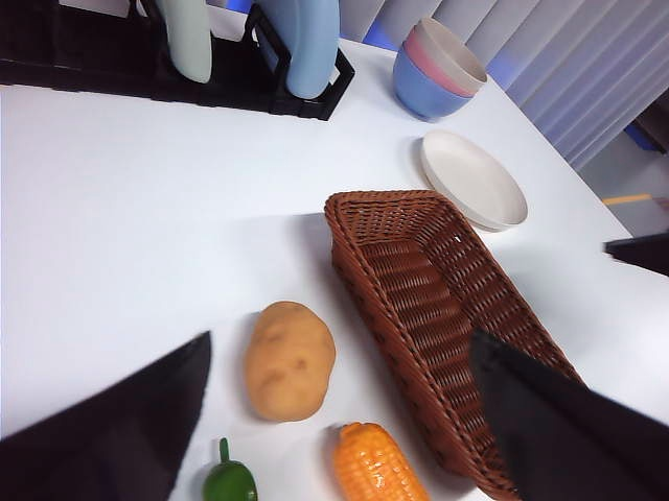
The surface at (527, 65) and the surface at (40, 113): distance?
~1178 millimeters

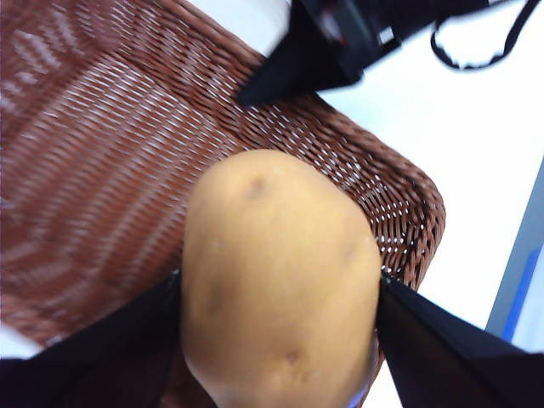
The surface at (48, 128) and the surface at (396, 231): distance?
~257 millimeters

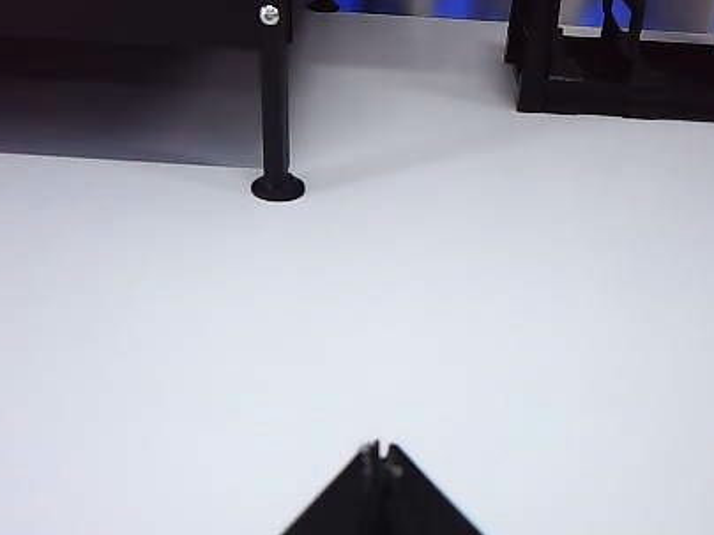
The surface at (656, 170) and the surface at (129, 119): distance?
~326 millimeters

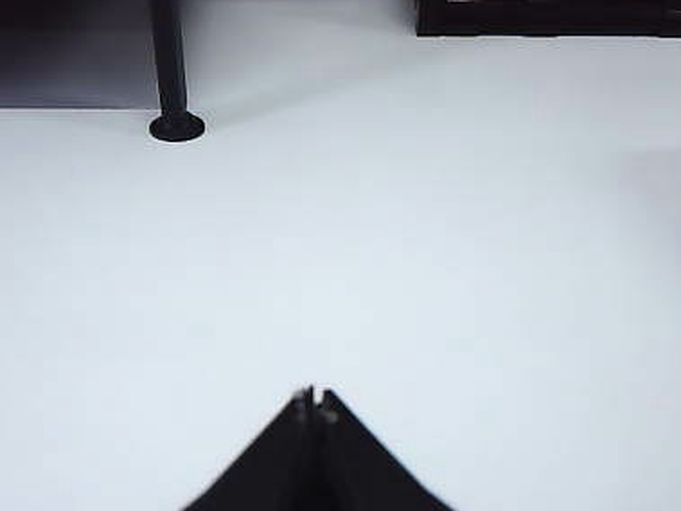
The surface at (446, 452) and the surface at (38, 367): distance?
~144 millimeters

